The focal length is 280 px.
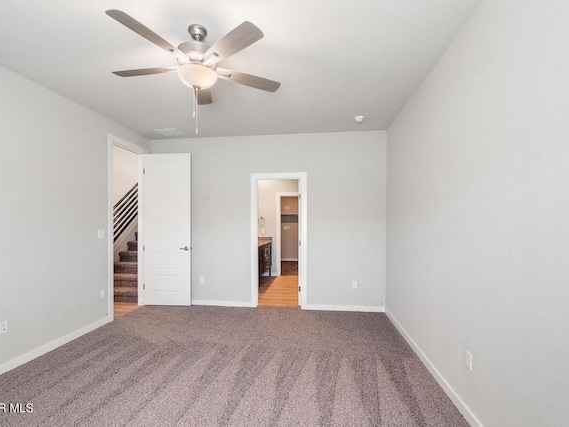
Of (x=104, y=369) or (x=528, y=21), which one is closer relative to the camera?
(x=528, y=21)

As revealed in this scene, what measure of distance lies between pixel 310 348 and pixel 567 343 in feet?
6.93

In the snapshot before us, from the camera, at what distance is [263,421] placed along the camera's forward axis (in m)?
1.78

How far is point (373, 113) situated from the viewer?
3364 millimetres

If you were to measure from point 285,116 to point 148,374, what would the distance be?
3.01 m

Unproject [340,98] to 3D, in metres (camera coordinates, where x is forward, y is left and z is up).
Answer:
(2.94, -0.58, 1.21)

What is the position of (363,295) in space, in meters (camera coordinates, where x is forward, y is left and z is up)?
(4.07, -1.14, -1.19)

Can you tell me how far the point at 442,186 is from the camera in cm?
215

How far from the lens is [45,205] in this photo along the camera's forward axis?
8.89 feet

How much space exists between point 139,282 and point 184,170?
183 cm

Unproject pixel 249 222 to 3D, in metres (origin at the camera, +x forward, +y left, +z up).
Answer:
(4.24, 0.54, -0.14)

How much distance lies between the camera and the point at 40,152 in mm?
2666

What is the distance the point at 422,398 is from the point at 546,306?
4.16 feet

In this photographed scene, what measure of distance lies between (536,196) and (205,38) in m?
2.12

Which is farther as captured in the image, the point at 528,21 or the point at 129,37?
the point at 129,37

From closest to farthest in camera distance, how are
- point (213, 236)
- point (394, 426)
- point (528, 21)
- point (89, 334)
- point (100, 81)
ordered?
point (528, 21), point (394, 426), point (100, 81), point (89, 334), point (213, 236)

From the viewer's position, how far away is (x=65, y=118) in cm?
293

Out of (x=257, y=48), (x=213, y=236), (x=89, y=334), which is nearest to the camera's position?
(x=257, y=48)

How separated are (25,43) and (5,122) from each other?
2.51 feet

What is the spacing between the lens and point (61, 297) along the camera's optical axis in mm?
2886

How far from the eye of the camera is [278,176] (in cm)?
423

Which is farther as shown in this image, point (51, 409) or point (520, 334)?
point (51, 409)

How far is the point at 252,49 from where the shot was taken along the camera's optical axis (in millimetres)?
2068
